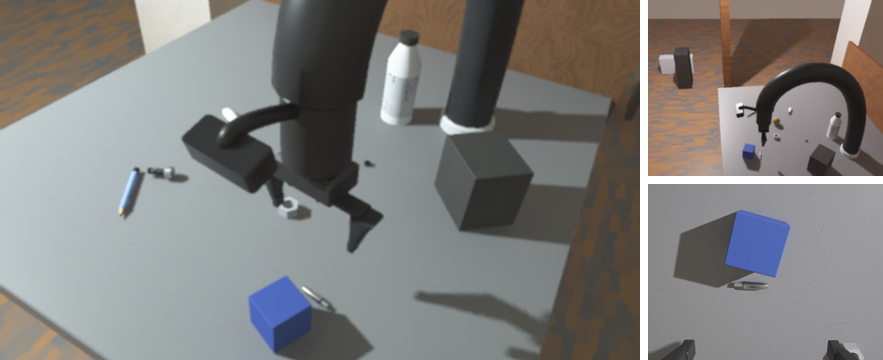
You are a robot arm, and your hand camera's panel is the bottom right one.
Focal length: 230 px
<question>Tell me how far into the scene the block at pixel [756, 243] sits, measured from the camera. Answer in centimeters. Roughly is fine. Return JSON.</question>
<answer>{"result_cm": 20}</answer>
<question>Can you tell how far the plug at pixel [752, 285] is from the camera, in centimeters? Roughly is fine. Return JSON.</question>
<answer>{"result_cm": 26}</answer>
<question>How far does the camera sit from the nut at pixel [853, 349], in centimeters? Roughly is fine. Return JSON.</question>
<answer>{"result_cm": 28}</answer>
